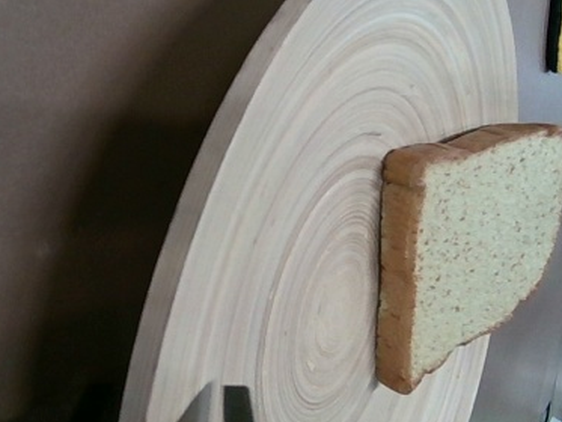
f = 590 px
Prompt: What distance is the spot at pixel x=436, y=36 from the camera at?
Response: 24.0 cm.

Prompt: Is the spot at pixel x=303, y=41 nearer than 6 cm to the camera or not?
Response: No.

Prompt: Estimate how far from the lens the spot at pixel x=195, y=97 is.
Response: 16.5 cm.

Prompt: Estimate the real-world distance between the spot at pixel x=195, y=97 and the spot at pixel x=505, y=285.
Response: 22.5 cm.

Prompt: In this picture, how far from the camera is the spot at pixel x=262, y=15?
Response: 18.8 cm.

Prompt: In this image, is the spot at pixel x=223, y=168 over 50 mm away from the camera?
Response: Yes.

